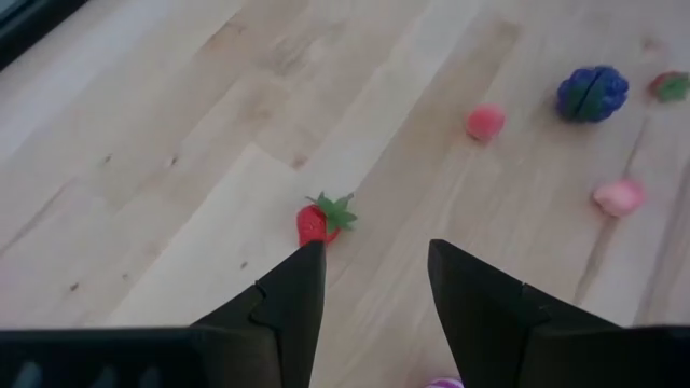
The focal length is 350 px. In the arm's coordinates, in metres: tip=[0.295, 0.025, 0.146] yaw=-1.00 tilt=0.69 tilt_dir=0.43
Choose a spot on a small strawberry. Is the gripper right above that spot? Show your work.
Small strawberry: at (325, 217)
Spot straight below the gripper: (339, 292)
Error right in the picture ≈ -0.012 m
Error up in the picture ≈ 0.049 m
Picture right, in the arm's axes = (cos(yaw), sin(yaw)) = (cos(-1.00), sin(-1.00)) = (0.540, -0.841)
Picture up, in the arm's axes = (-sin(yaw), cos(yaw)) = (0.841, 0.540)
Move = error right · picture right + error up · picture up = -0.012 · (0.540, -0.841) + 0.049 · (0.841, 0.540) = (0.035, 0.037) m
Target = tip + move = (0.295, 0.025) + (0.035, 0.037) = (0.330, 0.062) m
Length of the move = √(0.035² + 0.037²) = 0.051 m
Lined up (within 0.02 m)? 0.051 ≥ 0.02, so no
